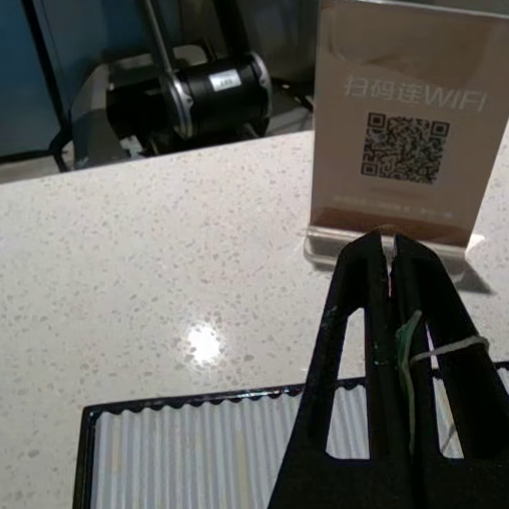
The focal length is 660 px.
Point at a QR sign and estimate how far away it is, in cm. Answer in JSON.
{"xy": [404, 145], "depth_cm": 35.7}
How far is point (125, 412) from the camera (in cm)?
16.4
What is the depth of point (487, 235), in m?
0.430
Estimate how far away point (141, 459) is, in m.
0.157
